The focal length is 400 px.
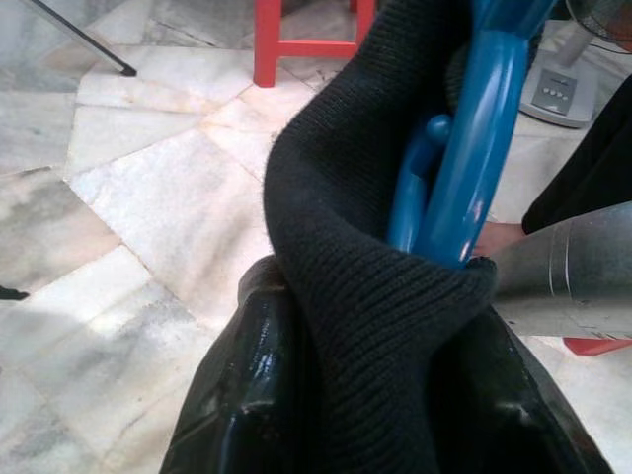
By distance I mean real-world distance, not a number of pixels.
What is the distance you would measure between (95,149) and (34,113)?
0.701ft

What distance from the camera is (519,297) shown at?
1.144 ft

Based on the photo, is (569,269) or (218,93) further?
(218,93)

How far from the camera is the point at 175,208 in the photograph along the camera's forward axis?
0.912 m

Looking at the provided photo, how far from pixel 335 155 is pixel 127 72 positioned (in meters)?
1.214

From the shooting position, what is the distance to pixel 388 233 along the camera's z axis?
75 millimetres

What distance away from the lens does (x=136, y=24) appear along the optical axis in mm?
1189

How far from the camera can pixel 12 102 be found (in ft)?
3.378

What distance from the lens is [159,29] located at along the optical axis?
1.183 metres

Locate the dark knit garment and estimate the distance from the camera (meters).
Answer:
[365,247], 0.058 meters

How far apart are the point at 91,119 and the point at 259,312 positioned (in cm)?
115.7

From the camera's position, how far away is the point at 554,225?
0.332m

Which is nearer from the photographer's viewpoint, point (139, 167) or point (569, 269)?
point (569, 269)

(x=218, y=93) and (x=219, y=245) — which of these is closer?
(x=219, y=245)

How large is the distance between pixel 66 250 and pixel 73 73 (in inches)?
21.48

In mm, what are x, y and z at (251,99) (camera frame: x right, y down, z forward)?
(-185, -366, 1074)

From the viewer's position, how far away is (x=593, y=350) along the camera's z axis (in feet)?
2.710

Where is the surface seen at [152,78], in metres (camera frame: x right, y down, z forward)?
(-0.461, -0.430, 1.091)
